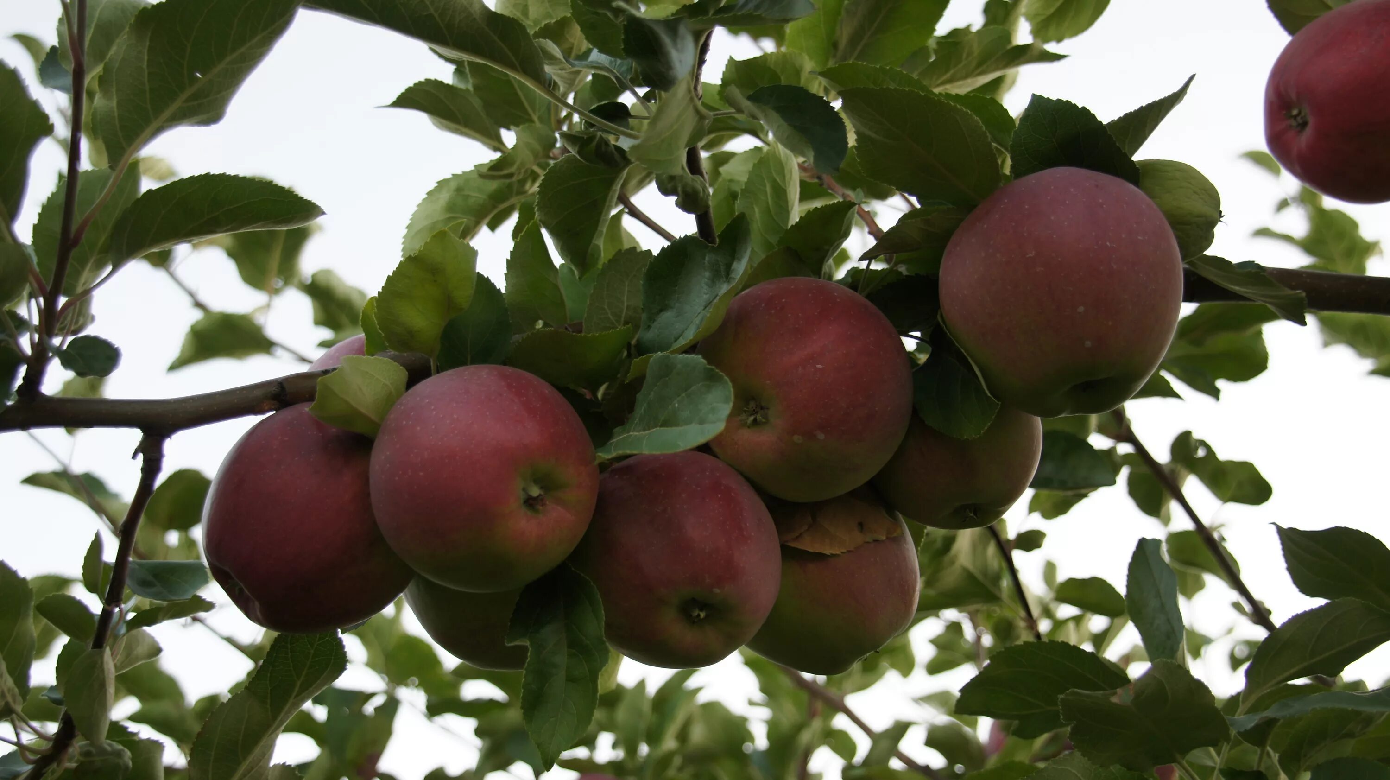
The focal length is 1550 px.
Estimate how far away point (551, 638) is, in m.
0.427
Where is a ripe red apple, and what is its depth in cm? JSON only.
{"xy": [1064, 291], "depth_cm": 42.5}
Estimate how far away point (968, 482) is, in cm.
47.0
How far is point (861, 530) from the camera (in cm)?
47.7
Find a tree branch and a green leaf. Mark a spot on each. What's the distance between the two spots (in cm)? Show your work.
Tree branch: at (1197, 522), depth ≈ 68.1 cm
Green leaf: at (206, 213), depth ≈ 46.6 cm
Offset across the image ≈ 38.5 cm
Depth offset = 68.1 − 46.6 = 21.5 cm
Straight-line distance = √(offset across the image² + depth offset²) = √(38.5² + 21.5²) = 44.1 cm
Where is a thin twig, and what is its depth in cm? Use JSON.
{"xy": [1016, 581], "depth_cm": 67.3}
